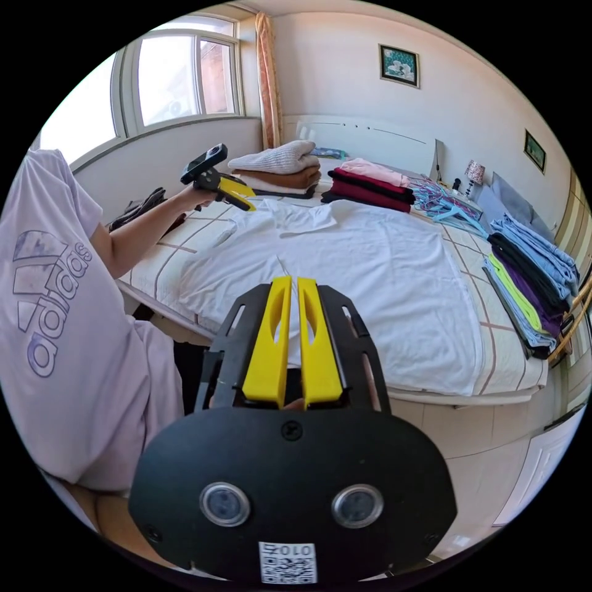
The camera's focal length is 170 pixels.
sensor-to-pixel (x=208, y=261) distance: 43.3 cm.
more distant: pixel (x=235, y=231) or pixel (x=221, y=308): Pixel (x=235, y=231).
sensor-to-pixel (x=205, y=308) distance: 39.3 cm.
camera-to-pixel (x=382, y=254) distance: 42.1 cm.
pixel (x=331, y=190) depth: 61.1 cm.
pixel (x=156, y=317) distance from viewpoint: 108.4 cm.
